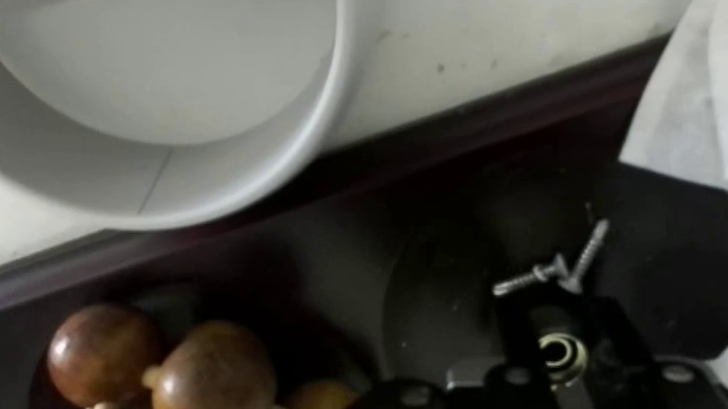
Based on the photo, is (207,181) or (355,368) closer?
(207,181)

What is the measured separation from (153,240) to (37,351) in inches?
1.66

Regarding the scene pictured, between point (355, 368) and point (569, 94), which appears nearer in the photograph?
point (569, 94)

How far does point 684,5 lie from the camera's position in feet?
0.49

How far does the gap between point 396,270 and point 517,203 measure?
0.03 meters

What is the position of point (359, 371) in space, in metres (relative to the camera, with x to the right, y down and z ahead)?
(-0.001, 0.042, 0.179)

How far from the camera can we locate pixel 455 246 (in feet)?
0.54

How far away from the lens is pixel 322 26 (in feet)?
0.51

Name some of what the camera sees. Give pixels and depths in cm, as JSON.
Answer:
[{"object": "dark tray", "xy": [334, 279], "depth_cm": 16.9}, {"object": "wooden ball model", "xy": [216, 385], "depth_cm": 14.1}]

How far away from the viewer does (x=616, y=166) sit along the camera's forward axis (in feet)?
0.51

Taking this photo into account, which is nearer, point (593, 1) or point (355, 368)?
point (593, 1)

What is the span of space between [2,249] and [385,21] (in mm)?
107

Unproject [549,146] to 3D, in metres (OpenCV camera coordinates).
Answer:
(0.040, -0.013, 0.155)

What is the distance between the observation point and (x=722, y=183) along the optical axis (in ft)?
0.46

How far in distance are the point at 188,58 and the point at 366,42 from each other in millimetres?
38

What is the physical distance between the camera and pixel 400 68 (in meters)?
0.16

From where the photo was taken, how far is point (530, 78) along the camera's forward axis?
0.516 ft

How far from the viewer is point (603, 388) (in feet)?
0.47
